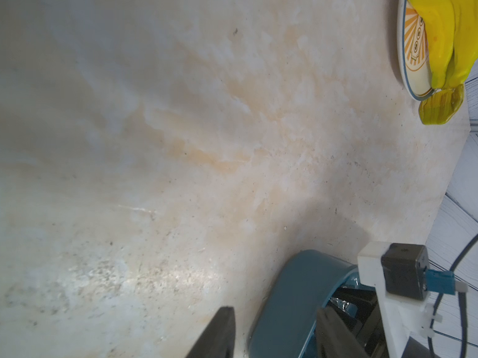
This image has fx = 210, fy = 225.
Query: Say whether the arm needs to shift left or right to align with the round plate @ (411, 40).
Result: Right.
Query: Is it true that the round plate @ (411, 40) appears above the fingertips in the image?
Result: Yes.
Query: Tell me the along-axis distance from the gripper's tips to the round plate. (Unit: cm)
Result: 25.6 cm.
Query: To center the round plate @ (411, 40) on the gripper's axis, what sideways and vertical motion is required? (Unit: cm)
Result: Right 18.4 cm and up 13.1 cm.
